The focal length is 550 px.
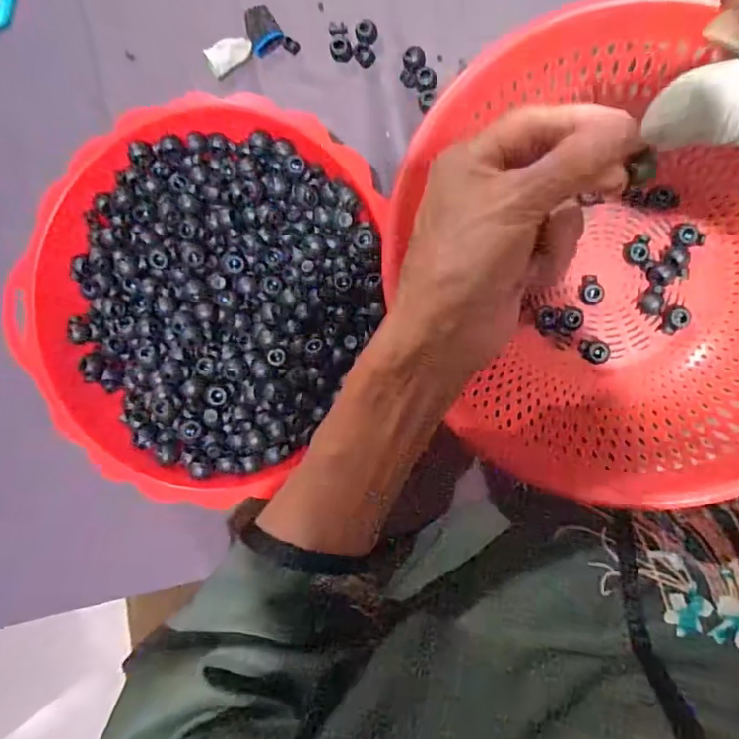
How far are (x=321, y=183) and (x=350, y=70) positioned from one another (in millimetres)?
114

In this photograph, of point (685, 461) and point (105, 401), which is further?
point (105, 401)

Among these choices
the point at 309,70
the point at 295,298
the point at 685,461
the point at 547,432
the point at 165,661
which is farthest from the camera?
the point at 309,70

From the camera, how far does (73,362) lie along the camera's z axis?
14.82 inches

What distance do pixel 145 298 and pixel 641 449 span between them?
0.333 metres

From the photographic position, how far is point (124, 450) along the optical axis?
36.3 centimetres

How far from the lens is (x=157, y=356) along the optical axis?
1.222ft

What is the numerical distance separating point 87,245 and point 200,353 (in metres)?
0.105

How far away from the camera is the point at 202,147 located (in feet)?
1.180

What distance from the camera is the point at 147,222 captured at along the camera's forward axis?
1.229 feet

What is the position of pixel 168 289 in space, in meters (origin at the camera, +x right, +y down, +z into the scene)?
(-0.134, -0.054, 0.378)

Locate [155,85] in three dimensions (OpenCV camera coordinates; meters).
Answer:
(-0.160, -0.214, 0.421)

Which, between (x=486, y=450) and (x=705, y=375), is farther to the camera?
(x=705, y=375)

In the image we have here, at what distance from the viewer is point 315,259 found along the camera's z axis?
0.353 m

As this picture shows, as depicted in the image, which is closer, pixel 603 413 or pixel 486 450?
pixel 486 450

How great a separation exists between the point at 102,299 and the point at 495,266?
0.288 meters

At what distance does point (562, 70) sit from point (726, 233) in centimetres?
14.9

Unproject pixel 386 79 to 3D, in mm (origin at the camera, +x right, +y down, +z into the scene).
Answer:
(13, -208, 389)

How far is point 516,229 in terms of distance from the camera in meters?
0.200

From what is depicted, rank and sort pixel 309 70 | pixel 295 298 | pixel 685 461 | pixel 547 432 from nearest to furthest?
1. pixel 685 461
2. pixel 547 432
3. pixel 295 298
4. pixel 309 70

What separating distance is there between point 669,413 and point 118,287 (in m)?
0.368

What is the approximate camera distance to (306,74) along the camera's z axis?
0.401 metres

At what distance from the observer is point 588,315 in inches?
14.22
